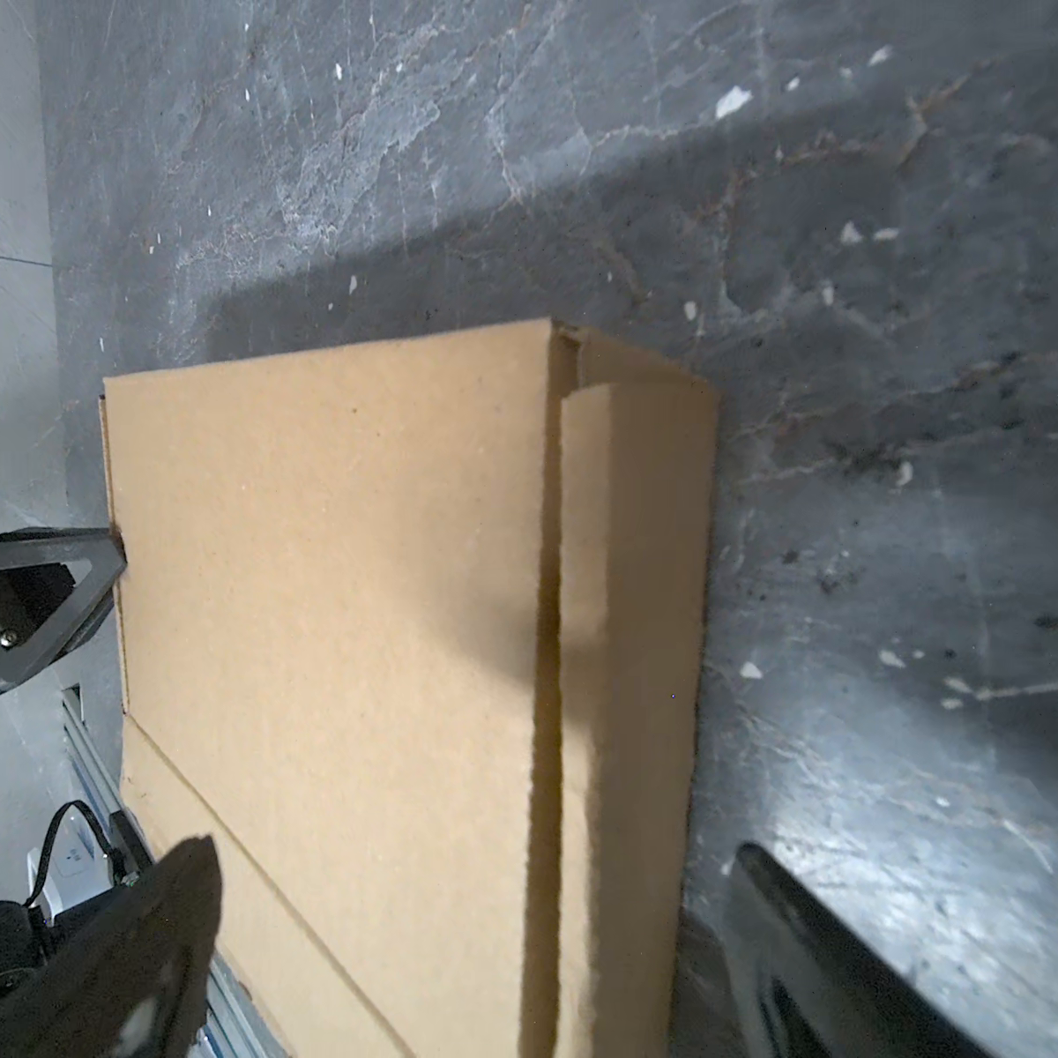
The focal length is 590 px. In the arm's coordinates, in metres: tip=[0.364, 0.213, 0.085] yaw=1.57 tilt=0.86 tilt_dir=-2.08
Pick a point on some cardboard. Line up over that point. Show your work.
Cardboard: pixel (410, 523)
Going straight down, the gripper lands at: (565, 799)
Gap right in the image: about -0.040 m
Gap up in the image: about 0.048 m
Image right, in the arm's axes = (cos(yaw), sin(yaw)) = (cos(1.57), sin(1.57)) = (0.001, 1.000)
Image up, in the arm's axes = (-sin(yaw), cos(yaw)) = (-1.000, 0.001)
Move = gap right * image right + gap up * image up = -0.040 * (0.001, 1.000) + 0.048 * (-1.000, 0.001) = (-0.048, -0.040) m
Goal = tip + move = (0.364, 0.213) + (-0.048, -0.040) = (0.316, 0.173) m
Distance to move = sqrt((-0.048)^2 + (-0.040)^2) = 0.062 m
Already lined up (within 0.02 m)? 0.062 >= 0.02, so no
